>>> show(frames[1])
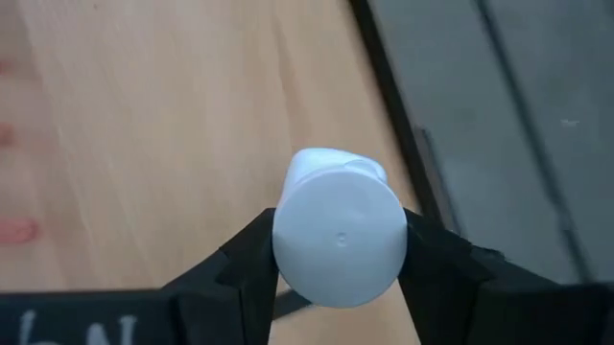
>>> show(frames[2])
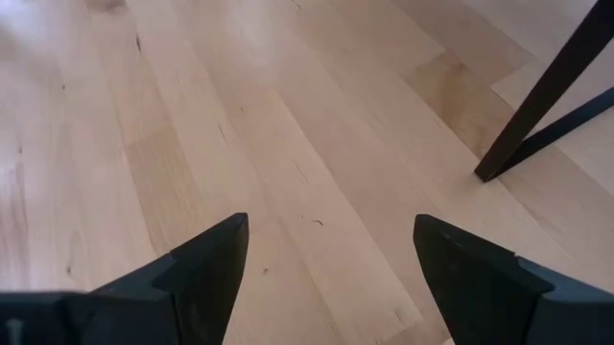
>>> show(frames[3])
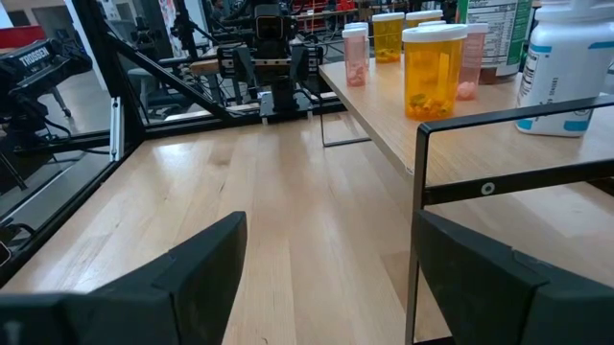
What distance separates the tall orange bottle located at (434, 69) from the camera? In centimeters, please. Roughly 22.3 cm
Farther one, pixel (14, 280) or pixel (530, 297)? Pixel (14, 280)
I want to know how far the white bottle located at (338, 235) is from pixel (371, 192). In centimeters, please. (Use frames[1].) Roughly 1.5 cm
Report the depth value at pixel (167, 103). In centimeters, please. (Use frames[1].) Roughly 33.2 cm
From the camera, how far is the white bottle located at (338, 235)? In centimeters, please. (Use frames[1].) Roughly 8.4 cm
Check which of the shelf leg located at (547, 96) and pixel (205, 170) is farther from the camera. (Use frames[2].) Pixel (205, 170)
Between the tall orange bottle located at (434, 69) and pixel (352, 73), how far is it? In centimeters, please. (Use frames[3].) Roughly 15.4 cm
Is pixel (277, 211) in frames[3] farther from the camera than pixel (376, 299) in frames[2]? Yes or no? Yes
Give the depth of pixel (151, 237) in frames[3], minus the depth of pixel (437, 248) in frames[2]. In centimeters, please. 30.2 cm
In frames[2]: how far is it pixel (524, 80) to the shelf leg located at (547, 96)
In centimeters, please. Roughly 12.9 cm
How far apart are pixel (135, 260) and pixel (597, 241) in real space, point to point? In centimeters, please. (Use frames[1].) Roughly 127.1 cm
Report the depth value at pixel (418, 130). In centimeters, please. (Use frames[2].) Roughly 23.2 cm
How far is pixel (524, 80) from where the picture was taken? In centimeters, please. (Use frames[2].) Roughly 23.4 cm
